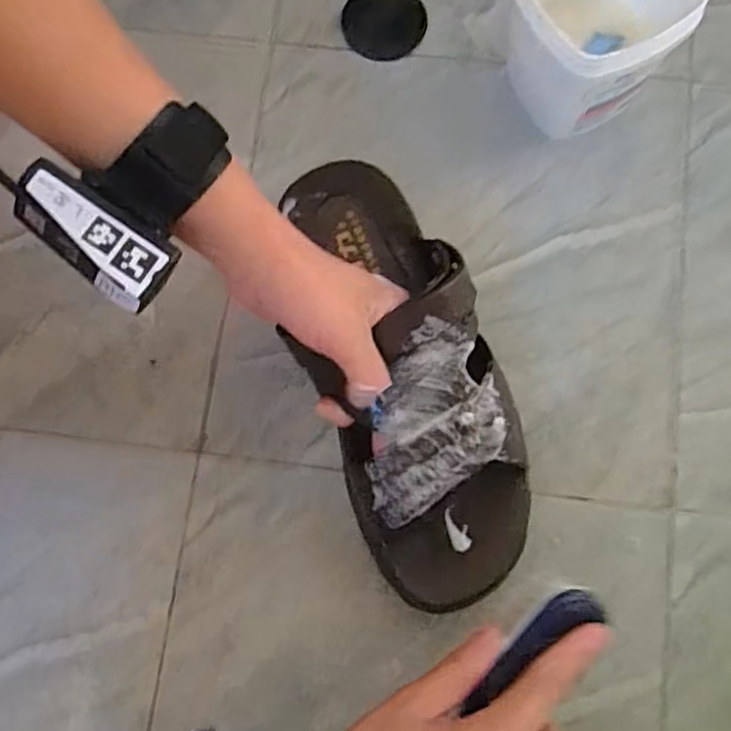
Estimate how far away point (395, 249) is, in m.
0.335
